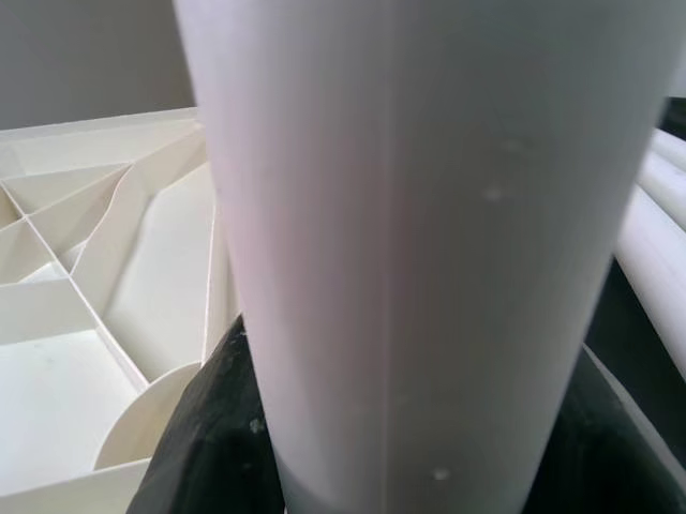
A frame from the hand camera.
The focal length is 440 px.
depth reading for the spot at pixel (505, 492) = 6 cm
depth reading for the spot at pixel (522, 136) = 4 cm
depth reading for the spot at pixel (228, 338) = 7 cm
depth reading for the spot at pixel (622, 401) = 6 cm
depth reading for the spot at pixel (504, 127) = 4 cm
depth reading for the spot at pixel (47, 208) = 30 cm
